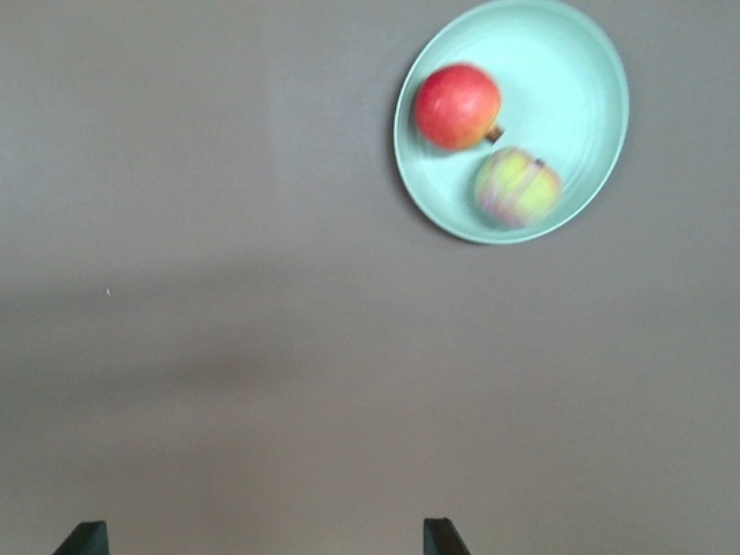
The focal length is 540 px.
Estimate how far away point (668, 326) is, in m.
0.582
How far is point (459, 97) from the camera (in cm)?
47.0
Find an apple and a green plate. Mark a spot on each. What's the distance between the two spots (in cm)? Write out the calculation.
Apple: at (457, 106), depth ≈ 47.3 cm
Green plate: at (575, 83), depth ≈ 51.7 cm
Offset in the image plane ≈ 13.5 cm
Depth offset = 51.7 − 47.3 = 4.4 cm
Straight-line distance = √(offset in the image plane² + depth offset²) = √(13.5² + 4.4²) = 14.2 cm
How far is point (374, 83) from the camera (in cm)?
53.2
